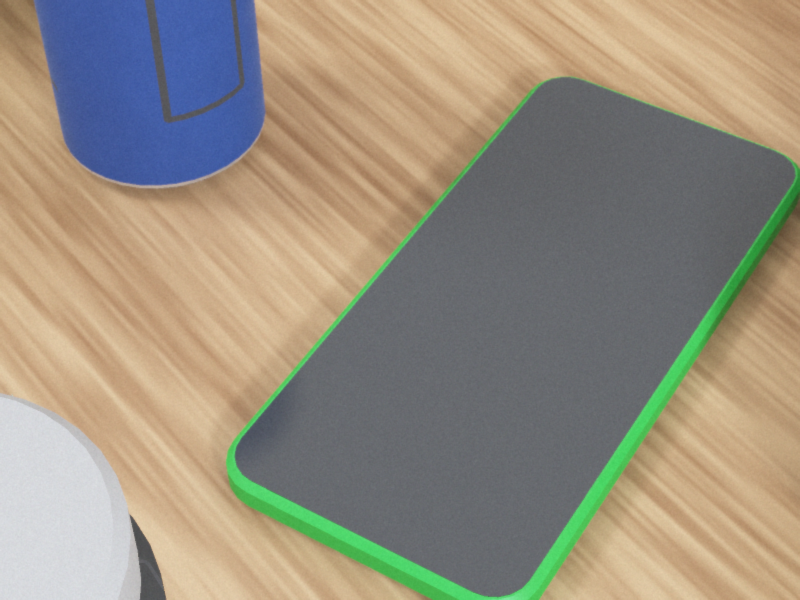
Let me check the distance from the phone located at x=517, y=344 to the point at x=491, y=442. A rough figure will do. 3 centimetres.
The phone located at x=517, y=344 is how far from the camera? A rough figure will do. 40 centimetres.
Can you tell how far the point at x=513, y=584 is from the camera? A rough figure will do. 35 centimetres.
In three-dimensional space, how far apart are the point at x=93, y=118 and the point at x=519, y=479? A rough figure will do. 14 centimetres.
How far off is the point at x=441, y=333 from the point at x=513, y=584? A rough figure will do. 7 centimetres.
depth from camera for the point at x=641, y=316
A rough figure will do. 40 centimetres.
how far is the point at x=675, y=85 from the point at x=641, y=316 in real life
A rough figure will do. 9 centimetres.
